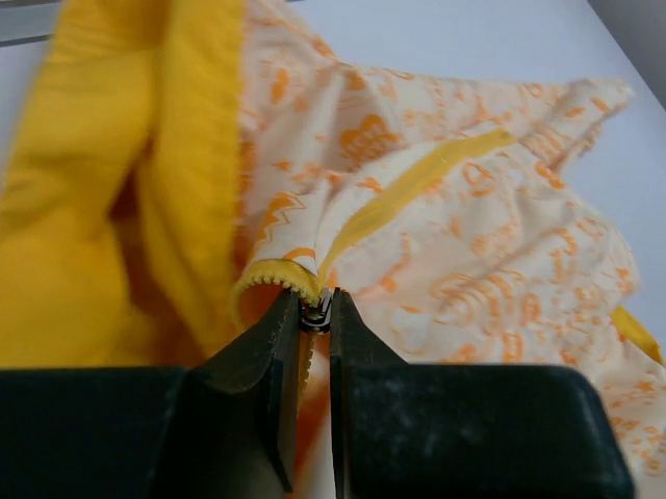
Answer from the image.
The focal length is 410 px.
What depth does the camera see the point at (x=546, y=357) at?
About 27.6 cm
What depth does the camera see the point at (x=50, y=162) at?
About 17.3 cm
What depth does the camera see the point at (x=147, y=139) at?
About 20.1 cm
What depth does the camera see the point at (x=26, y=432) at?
About 3.1 cm
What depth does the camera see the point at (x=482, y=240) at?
About 26.9 cm
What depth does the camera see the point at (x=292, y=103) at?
About 25.2 cm
